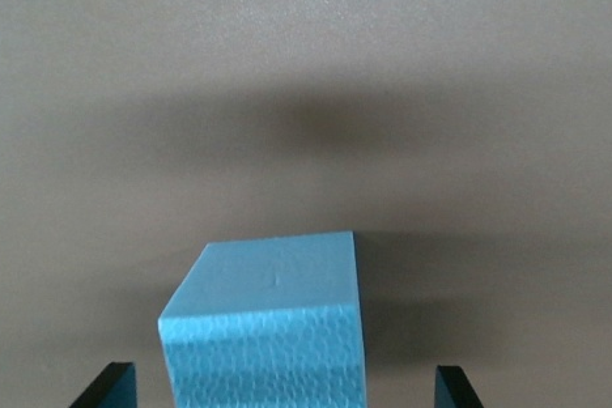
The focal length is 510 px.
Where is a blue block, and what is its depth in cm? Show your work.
Location: (260, 324)
Edges: (167, 369), (363, 352)
Size in pixels = √((363 - 167)² + (369 - 352)²) = 197 px
Physical size ≈ 5.9 cm
Distance from the camera = focal length × physical size / size in pixels = 510 × 5.9 / 197 = 15.3 cm
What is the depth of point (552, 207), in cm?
19.9
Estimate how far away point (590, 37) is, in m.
0.18
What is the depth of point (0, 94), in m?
0.20
